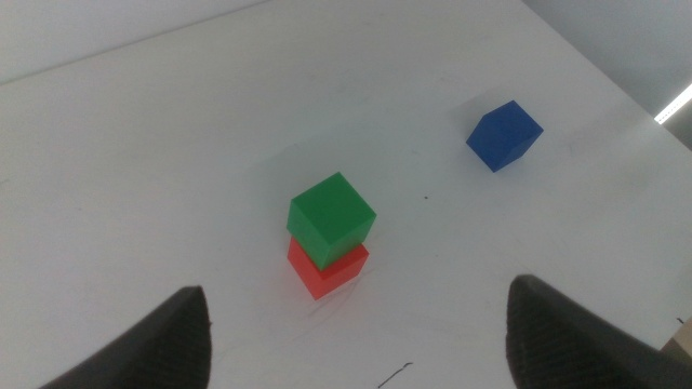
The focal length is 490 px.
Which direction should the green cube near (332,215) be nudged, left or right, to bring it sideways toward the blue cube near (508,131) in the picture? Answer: right
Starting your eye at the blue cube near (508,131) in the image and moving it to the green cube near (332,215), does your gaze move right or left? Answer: left
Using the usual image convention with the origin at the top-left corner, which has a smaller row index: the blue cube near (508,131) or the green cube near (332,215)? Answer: the blue cube
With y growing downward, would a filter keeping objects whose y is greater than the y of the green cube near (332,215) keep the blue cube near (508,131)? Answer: no
